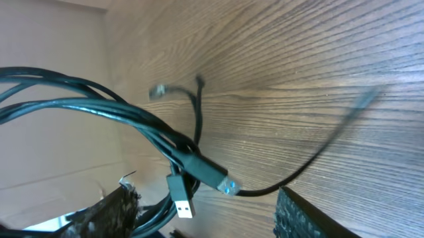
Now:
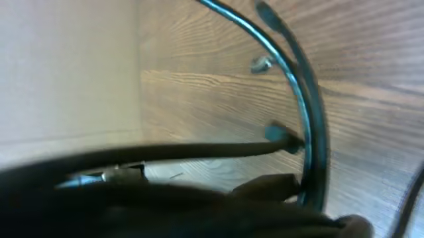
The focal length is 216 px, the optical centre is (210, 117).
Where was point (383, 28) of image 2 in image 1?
[258, 55]
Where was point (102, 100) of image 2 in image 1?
[83, 139]
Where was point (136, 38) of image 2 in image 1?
[110, 81]
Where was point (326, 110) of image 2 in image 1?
[243, 109]
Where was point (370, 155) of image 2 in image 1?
[270, 133]
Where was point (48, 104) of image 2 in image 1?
[32, 149]
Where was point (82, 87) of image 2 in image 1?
[64, 130]
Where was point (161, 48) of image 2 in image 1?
[133, 86]
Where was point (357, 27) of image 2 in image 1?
[247, 56]
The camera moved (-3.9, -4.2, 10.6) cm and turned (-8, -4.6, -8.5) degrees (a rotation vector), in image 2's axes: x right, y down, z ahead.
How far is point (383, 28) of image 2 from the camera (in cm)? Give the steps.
In image 1: (258, 55)
Lens distortion: small
With the camera's turn undone = (258, 55) rotated by (8, 4.6, 8.5) degrees = (291, 29)
Parallax in x = 291 − 383 = -92 px
Pixels from centre = 291 − 210 = 81 px
Depth = (focal length × move right − pixels from centre × move ahead) ÷ parallax = (216 × (-3.9) − 81 × 10.6) ÷ (-92) = (-842.4 − 858.6) ÷ (-92) = -1701 ÷ (-92) = 18.5 cm
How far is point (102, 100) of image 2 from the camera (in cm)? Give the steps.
In image 1: (83, 139)
Lens distortion: small
With the camera's turn undone = (83, 139) rotated by (8, 4.6, 8.5) degrees = (106, 92)
Parallax in y = 92 − 100 = -8 px, too small to triangulate
Depth ≈ 76.5 cm
